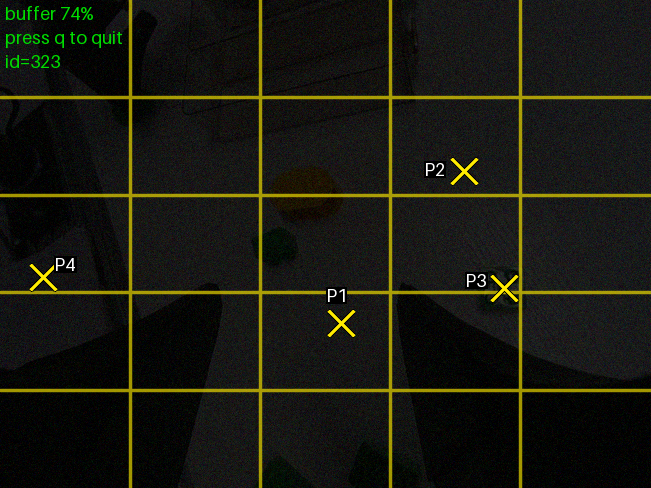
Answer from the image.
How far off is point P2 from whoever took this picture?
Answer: approx. 35 cm
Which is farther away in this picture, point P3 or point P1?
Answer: point P1
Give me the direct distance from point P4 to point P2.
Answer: approx. 51 cm
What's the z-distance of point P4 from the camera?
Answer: approx. 50 cm
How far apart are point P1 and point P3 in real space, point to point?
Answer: approx. 14 cm
